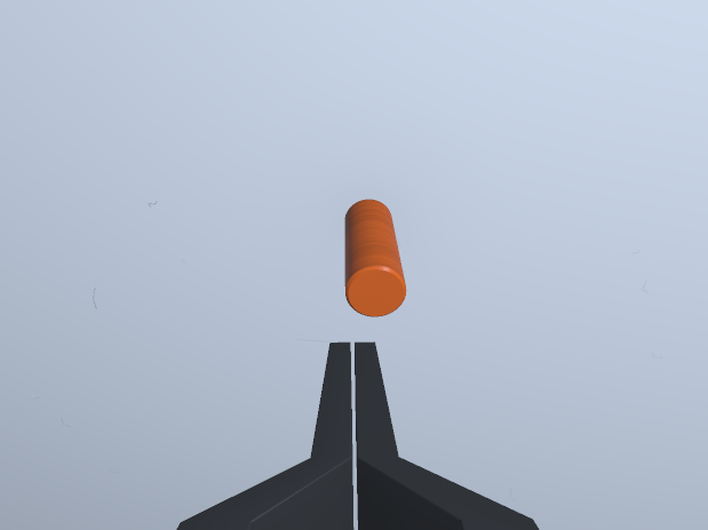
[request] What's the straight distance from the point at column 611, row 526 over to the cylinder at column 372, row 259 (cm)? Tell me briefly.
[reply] Around 23.5 cm, point to point.
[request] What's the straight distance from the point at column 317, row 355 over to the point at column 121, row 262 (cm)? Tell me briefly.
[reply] Around 8.4 cm, point to point.
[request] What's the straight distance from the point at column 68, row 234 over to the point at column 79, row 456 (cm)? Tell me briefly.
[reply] Around 12.1 cm, point to point.
